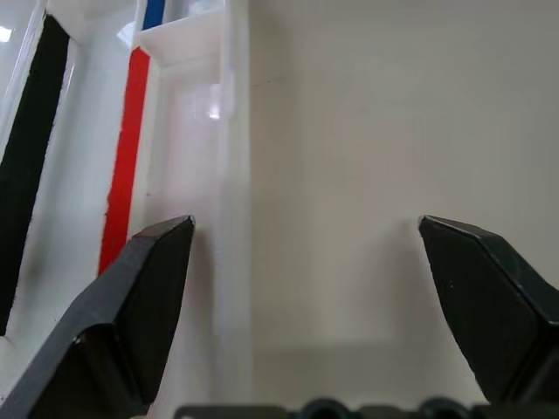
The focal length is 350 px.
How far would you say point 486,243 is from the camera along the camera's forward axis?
0.074 meters

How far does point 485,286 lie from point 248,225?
6.8 centimetres

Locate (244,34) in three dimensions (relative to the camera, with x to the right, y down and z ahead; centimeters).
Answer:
(-1.2, -6.6, 12.8)

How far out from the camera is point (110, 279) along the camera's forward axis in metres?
0.065

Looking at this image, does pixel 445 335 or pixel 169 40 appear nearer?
pixel 445 335

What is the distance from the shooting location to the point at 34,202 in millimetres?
122

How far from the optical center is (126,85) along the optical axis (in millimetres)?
128

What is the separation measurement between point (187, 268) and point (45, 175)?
0.072 meters

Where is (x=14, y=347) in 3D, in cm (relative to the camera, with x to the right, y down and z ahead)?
(-8.2, 4.3, 10.6)

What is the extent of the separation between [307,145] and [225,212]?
0.133 ft

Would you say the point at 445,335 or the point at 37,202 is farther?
the point at 37,202

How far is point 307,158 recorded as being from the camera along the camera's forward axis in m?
0.123

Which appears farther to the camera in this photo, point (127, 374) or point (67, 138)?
point (67, 138)

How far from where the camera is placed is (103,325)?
58 mm

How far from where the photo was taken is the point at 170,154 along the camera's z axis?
0.402 ft

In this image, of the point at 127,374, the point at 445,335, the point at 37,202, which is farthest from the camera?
the point at 37,202

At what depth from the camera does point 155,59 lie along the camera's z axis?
13.7 cm

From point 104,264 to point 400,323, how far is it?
0.091 metres

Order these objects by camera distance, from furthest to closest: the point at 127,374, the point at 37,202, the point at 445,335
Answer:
the point at 37,202, the point at 445,335, the point at 127,374

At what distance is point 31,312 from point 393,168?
127mm

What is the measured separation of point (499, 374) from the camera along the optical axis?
0.227 feet

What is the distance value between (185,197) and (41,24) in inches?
3.82

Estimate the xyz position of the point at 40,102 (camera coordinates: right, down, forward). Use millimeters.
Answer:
(-92, -42, 132)
